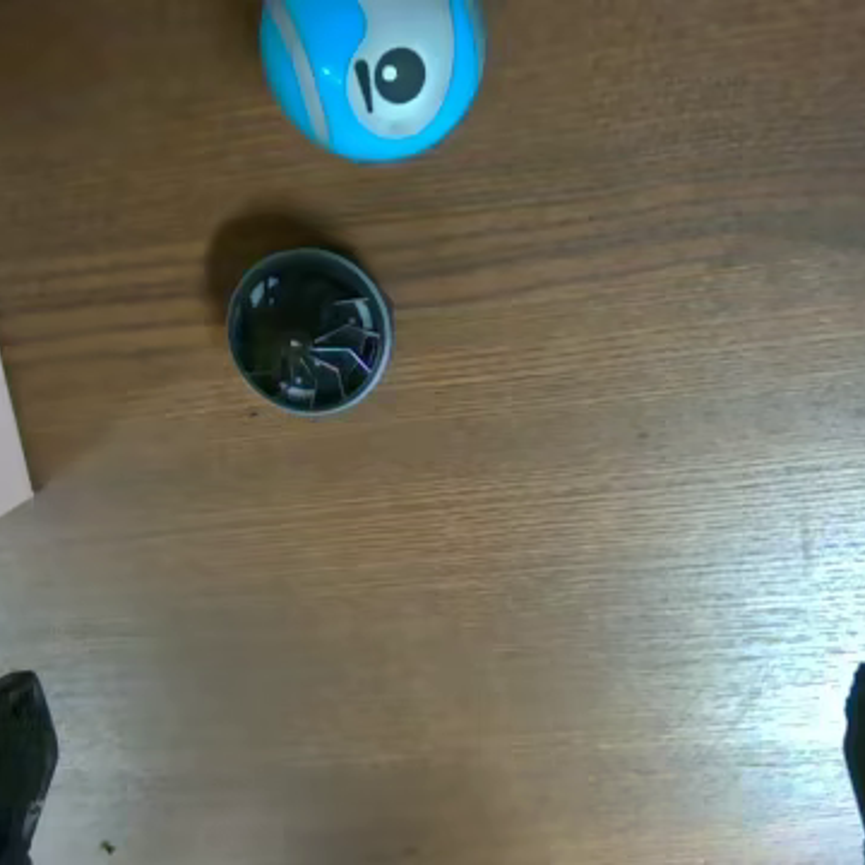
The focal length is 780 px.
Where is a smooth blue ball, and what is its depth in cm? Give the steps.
Location: (373, 61)
Edge pixels: (270, 80), (479, 80)
Span in pixels = 479 - 270 = 209 px
Real span ≈ 5.5 cm
Distance from the camera = focal length · real span / span in pixels = 780 · 5.5 / 209 = 20.5 cm
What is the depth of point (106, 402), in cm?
28.1
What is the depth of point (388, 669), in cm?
30.3
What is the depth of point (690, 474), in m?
0.27
